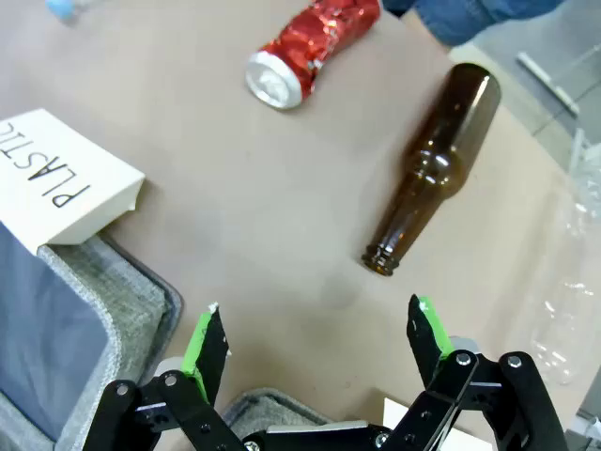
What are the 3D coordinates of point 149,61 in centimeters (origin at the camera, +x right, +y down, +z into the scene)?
(-10.2, -12.3, 20.6)

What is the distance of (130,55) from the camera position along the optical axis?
206mm

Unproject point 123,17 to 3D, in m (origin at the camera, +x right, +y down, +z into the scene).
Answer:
(-0.135, -0.172, 0.207)

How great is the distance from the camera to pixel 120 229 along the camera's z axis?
0.20 metres

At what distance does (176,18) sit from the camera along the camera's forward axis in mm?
209

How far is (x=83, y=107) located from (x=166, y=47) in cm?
7.4

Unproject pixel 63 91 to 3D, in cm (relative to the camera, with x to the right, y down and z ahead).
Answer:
(-17.6, -10.9, 20.2)

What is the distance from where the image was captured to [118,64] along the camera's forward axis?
205 millimetres

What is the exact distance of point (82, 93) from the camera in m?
0.20

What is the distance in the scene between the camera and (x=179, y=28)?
209 millimetres

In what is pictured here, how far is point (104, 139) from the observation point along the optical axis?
0.658ft

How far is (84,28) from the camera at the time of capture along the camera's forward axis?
20.5 cm

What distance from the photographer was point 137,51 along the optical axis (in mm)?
206
